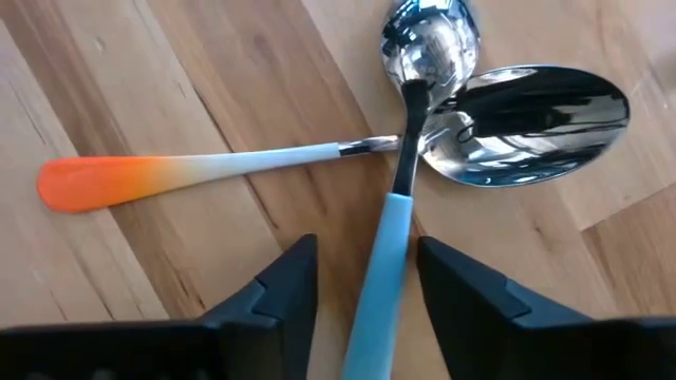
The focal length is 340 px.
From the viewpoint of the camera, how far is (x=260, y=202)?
10.4 cm

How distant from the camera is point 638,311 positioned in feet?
0.342

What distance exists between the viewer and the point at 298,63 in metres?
0.102

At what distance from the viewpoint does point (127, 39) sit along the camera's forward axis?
10.3cm

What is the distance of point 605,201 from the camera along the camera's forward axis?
0.337ft

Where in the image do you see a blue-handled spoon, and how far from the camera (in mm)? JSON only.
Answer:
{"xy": [393, 236], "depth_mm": 93}

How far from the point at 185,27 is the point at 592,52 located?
12.2 centimetres

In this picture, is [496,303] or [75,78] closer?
[496,303]

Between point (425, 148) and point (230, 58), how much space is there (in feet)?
0.208

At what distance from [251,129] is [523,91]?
7.8 cm

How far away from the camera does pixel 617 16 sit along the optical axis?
0.100 meters

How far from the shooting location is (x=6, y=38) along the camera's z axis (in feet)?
0.338

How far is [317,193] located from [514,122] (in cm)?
5.9

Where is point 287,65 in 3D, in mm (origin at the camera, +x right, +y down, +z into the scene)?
(-17, -37, 102)

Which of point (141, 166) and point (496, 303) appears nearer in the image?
point (496, 303)

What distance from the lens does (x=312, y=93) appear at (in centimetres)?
10.2

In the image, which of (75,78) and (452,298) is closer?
(452,298)

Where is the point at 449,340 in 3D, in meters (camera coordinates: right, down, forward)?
(0.025, 0.036, 0.081)

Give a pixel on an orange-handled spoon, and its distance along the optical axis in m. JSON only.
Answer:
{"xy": [201, 173], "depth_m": 0.103}
